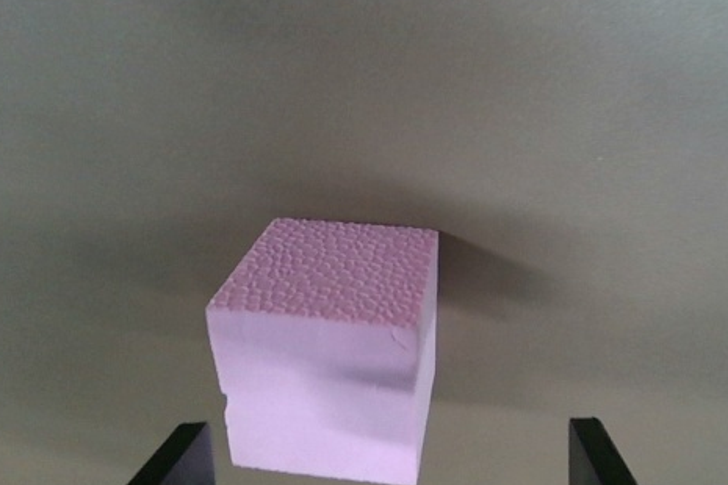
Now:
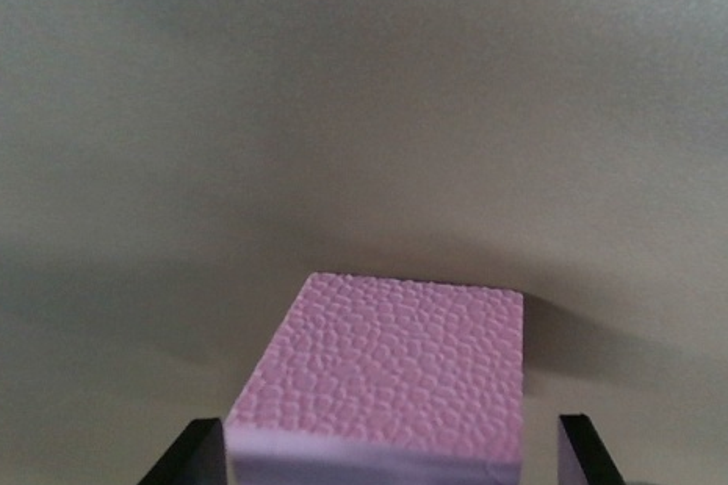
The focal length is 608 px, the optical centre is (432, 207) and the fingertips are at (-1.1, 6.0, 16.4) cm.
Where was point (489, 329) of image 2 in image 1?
[408, 253]
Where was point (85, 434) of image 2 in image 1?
[86, 368]
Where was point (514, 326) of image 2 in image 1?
[427, 251]
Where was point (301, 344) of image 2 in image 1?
[264, 262]
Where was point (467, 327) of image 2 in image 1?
[391, 252]
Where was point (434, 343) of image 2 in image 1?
[365, 261]
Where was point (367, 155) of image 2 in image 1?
[317, 123]
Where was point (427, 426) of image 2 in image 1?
[352, 308]
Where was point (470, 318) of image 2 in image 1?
[394, 246]
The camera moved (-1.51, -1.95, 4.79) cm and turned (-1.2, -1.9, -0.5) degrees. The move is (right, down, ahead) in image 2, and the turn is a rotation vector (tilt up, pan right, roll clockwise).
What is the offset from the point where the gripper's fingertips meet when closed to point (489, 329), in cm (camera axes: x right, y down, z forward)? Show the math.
Same point in image 1: (408, 253)
Lens distortion: small
Without the rotation = (408, 253) rotated by (1.2, 1.9, 0.5) degrees = (428, 240)
Parallax in y = 240 - 329 = -89 px
Pixels from centre = 240 - 207 = 33 px
Depth = (focal length * move down - pixels from centre * move ahead) / parallax = (608 * (-1.95) - 33 * 4.79) / (-89) = (-1185.6 - 158.07) / (-89) = -1343.67 / (-89) = 15.1 cm
Right of the camera = (x - centre x) * depth / focal length = (489 - 432) * 15.1 / 608 = 1.4 cm
Down from the camera = (y - centre y) * depth / focal length = (329 - 207) * 15.1 / 608 = 3.0 cm
From the fingertips = (right, down, depth) - fingertips = (1.4, 3.0, 15.1) - (-1.1, 6.0, 16.4) = (2.5, -3.0, -1.3) cm
Would the fingertips close on that exact spot? no
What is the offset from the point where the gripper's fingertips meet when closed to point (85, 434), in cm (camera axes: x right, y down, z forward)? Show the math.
Same point in image 1: (86, 368)
Lens distortion: small
Without the rotation = (86, 368) rotated by (1.2, 1.9, 0.5) degrees = (113, 349)
Parallax in y = 349 - 434 = -85 px
Pixels from centre = 349 - 207 = 142 px
Depth = (focal length * move down - pixels from centre * move ahead) / parallax = (608 * (-1.95) - 142 * 4.79) / (-85) = (-1185.6 - 680.18) / (-85) = -1865.78 / (-85) = 22.0 cm
Right of the camera ~ -12.7 cm
Down from the camera ~ 8.3 cm
From the fingertips = (right, down, depth) - fingertips = (-12.7, 8.3, 22.0) - (-1.1, 6.0, 16.4) = (-11.6, 2.3, 5.6) cm
Would the fingertips close on that exact spot? no
